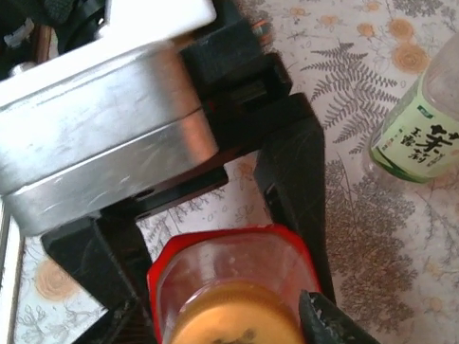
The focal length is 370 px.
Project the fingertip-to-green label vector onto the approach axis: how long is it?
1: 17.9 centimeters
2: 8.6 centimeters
1
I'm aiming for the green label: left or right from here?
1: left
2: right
2
